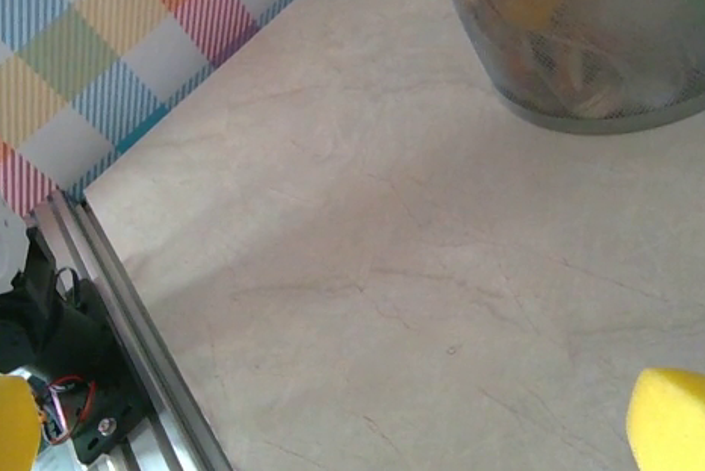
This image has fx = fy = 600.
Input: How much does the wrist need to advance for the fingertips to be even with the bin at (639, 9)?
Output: 28.7 centimetres
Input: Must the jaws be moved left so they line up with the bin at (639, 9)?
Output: no
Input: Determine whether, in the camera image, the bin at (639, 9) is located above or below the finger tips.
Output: above
